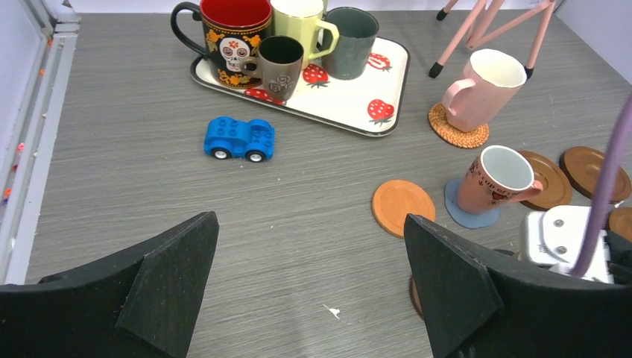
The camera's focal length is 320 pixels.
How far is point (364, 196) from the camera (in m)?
0.45
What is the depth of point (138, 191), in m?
0.41
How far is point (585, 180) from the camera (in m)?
0.52
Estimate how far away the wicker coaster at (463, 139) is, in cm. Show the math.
Physical span ≈ 10.5 cm
Edges: (427, 115), (485, 141)
Span in the image = √((485 - 427)² + (141 - 115)²) = 64 px
Depth = focal length × physical span / span in the image = 320 × 10.5 / 64 = 52.5 cm
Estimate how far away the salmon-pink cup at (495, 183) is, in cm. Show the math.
Physical span ≈ 7.3 cm
Edges: (485, 149), (502, 204)
Span in the image = √((502 - 485)² + (204 - 149)²) = 58 px
Depth = focal length × physical span / span in the image = 320 × 7.3 / 58 = 40.3 cm
